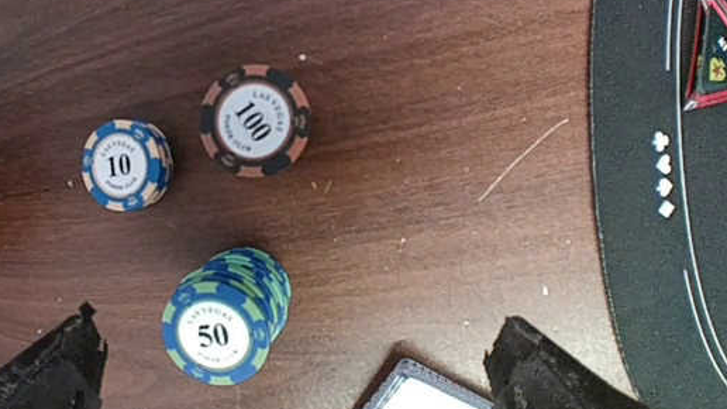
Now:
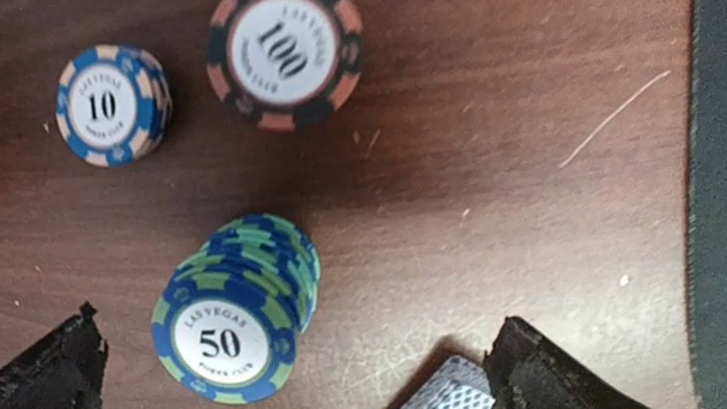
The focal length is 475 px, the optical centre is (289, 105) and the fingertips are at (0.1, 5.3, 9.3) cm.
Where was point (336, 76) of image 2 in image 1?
[291, 138]
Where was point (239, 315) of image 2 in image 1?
[226, 312]
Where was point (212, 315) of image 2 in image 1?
[207, 313]
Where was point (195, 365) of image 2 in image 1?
[194, 355]
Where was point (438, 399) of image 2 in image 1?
[391, 392]
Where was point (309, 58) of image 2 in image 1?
[272, 126]
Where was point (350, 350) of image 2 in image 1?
[318, 356]
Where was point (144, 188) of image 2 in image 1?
[152, 230]
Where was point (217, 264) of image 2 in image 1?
[210, 276]
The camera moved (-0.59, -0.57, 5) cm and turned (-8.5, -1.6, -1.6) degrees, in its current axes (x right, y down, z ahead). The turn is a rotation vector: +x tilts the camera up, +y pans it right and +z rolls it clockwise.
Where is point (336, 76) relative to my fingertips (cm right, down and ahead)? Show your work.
Same point in image 1: (291, 138)
Lens distortion: small
Corrected for the turn = (291, 138) rotated by (8.5, 1.6, 1.6) degrees = (304, 68)
Parallax in x = 304 - 336 = -32 px
Pixels from centre = 304 - 289 = 15 px
Depth = (focal length × move right - pixels from centre × move ahead) / parallax = (475 × (-0.59) - 15 × 5) / (-32) = (-280.25 - 75) / (-32) = -355.25 / (-32) = 11.1 cm
Right of the camera = (x - centre x) × depth / focal length = (336 - 289) × 11.1 / 475 = 1.1 cm
Down from the camera = (y - centre y) × depth / focal length = (76 - 105) × 11.1 / 475 = -0.7 cm
From the fingertips = (right, down, depth) - fingertips = (1.1, -0.7, 11.1) - (0.1, 5.3, 9.3) = (1.0, -6.0, 1.8) cm
Is that point where the fingertips would close? no
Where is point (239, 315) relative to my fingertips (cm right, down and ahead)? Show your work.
Same point in image 1: (226, 312)
Lens distortion: noticeable, but triangulation still works here
Corrected for the turn = (226, 312) rotated by (8.5, 1.6, 1.6) degrees = (238, 231)
Parallax in y = 231 - 315 = -84 px
Pixels from centre = 231 - 105 = 126 px
Depth = (focal length × move down - pixels from centre × move ahead) / parallax = (475 × (-0.57) - 126 × 5) / (-84) = (-270.75 - 630) / (-84) = -900.75 / (-84) = 10.7 cm
Right of the camera ≈ -1.2 cm
Down from the camera ≈ 5.1 cm
From the fingertips = (right, down, depth) - fingertips = (-1.2, 5.1, 10.7) - (0.1, 5.3, 9.3) = (-1.3, -0.2, 1.4) cm
Is that point where the fingertips would close? maybe
